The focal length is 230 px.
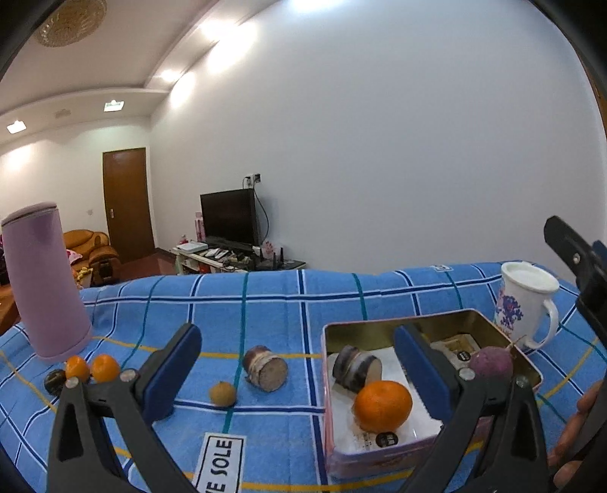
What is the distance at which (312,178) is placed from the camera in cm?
143.7

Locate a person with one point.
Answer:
[581,413]

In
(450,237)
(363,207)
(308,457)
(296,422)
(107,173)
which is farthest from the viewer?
(107,173)

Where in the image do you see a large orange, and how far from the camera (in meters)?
[382, 406], 0.139 meters

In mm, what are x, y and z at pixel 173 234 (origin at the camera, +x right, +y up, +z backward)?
(-1892, 388, -3181)

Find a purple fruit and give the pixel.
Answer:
(491,366)

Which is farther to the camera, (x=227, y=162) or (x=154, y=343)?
(x=227, y=162)

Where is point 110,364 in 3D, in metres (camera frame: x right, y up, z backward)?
(-0.211, -0.119, -0.179)

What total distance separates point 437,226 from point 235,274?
3.543ft

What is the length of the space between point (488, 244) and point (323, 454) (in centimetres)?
119.8

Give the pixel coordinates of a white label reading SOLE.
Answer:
[220,463]

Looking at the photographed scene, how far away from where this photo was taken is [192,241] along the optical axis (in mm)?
2529

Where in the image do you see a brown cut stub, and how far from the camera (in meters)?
[266,368], 0.198 meters

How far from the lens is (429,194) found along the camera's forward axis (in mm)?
1008

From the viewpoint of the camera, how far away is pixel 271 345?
0.265 metres

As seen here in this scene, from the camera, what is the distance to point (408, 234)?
1.142 m

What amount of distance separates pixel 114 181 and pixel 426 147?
4.531 meters

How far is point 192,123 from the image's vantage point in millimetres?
2219

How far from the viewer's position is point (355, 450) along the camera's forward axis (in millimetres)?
131

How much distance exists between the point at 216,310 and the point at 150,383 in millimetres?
242

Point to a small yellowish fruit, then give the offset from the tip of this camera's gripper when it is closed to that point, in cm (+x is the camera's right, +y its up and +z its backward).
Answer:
[223,393], offset (-6.7, -8.8, -4.8)

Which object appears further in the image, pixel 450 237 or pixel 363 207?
pixel 363 207

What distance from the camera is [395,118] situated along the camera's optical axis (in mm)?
992
